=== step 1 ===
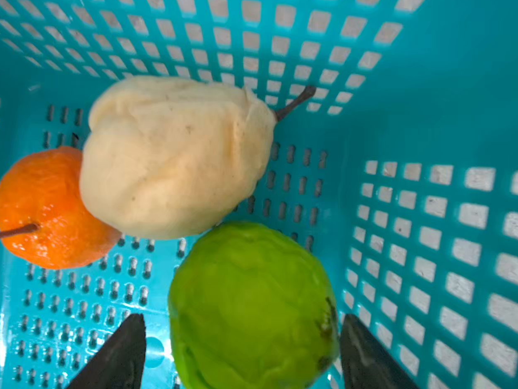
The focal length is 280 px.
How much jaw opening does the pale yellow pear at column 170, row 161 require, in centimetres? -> about 7.0 centimetres
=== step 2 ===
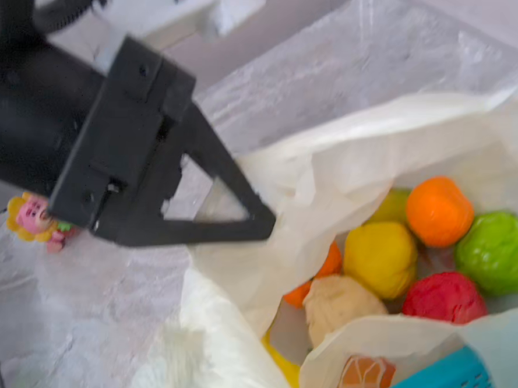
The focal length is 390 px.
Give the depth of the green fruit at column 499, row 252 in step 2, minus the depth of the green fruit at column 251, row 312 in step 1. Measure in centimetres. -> 16.8 centimetres
